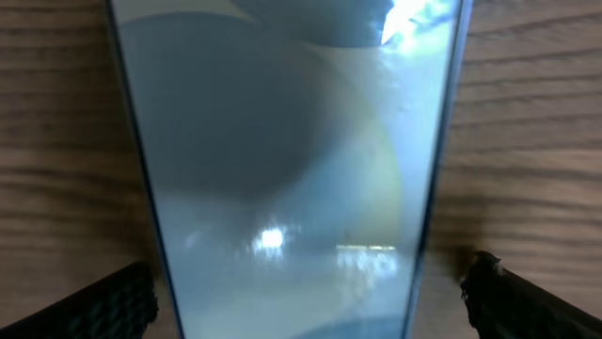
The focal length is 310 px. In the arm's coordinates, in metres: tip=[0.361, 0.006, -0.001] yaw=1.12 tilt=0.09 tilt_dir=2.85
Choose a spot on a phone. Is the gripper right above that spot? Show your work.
Phone: at (289, 92)
Going straight down, the gripper lands at: (298, 278)
Offset right in the picture ≈ -0.002 m
Offset up in the picture ≈ 0.057 m
Picture right, in the arm's axes = (cos(yaw), sin(yaw)) = (cos(1.12), sin(1.12)) = (0.436, 0.900)
Picture up, in the arm's axes = (-sin(yaw), cos(yaw)) = (-0.900, 0.436)
Move = offset right * picture right + offset up * picture up = -0.002 * (0.436, 0.900) + 0.057 * (-0.900, 0.436) = (-0.052, 0.023) m
Goal = tip + move = (0.361, 0.006) + (-0.052, 0.023) = (0.309, 0.029) m
Length of the move = sqrt((-0.052)^2 + 0.023^2) = 0.057 m
Lined up (within 0.02 m)? 0.057 >= 0.02, so no
